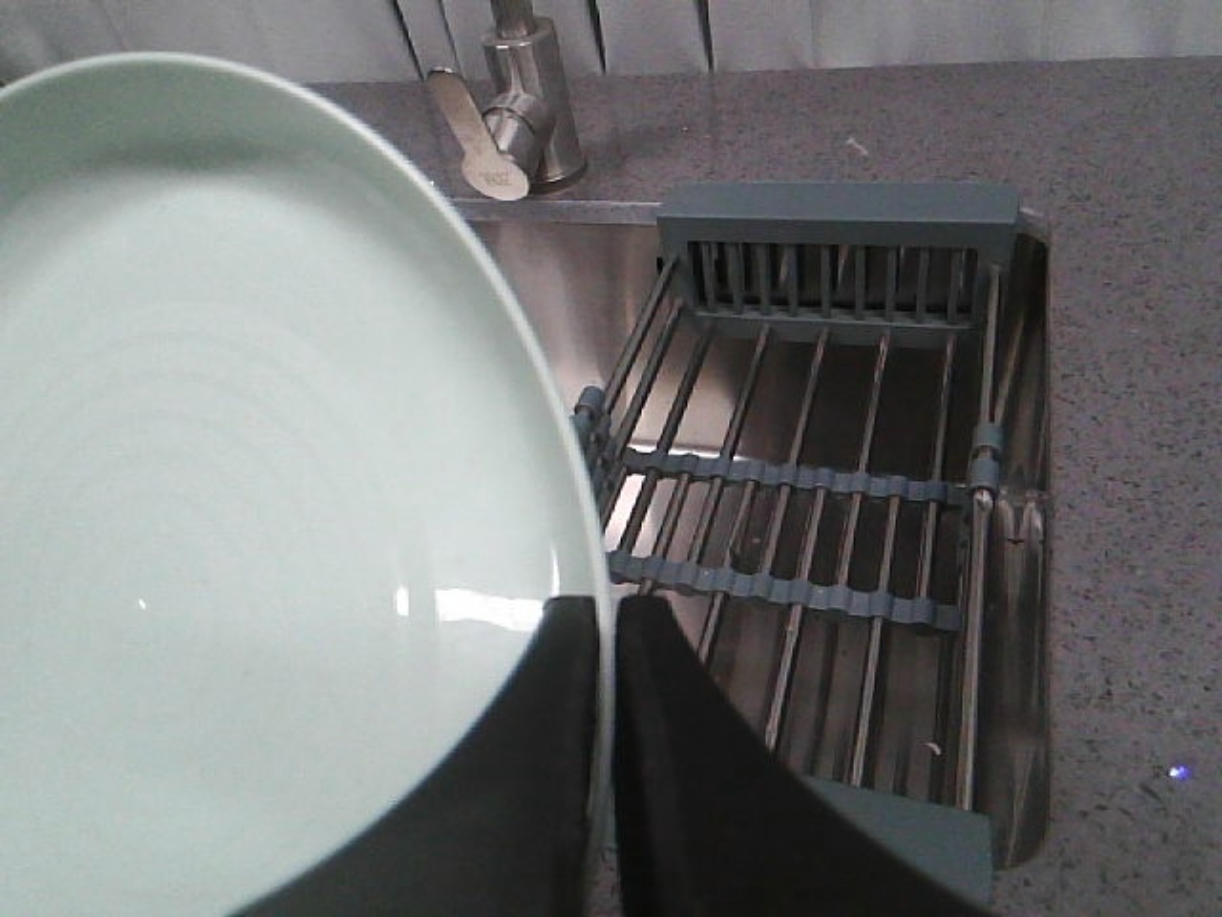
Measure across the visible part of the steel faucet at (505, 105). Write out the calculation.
Actual size ≈ 9.0 cm
Edge pixels: (485, 37), (531, 190)
Size in pixels = √((531 − 485)² + (190 − 37)²) = 160 px
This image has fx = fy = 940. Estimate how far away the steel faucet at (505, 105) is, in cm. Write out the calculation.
Depth = focal length × actual size ÷ size in pixels = 940 × 9.0 ÷ 160 = 52.9 cm
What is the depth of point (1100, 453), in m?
0.362
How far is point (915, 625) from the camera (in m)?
0.360
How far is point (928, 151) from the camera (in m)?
0.549
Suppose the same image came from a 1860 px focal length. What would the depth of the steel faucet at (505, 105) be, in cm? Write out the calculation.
Depth = focal length × actual size ÷ size in pixels = 1860 × 9.0 ÷ 160 = 104.6 cm
